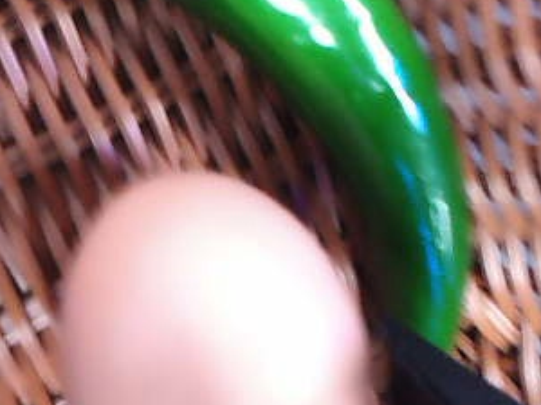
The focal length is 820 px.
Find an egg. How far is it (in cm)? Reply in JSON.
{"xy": [213, 339], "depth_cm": 10.7}
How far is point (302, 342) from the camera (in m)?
0.108
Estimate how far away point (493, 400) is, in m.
0.098
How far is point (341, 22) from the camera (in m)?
0.115
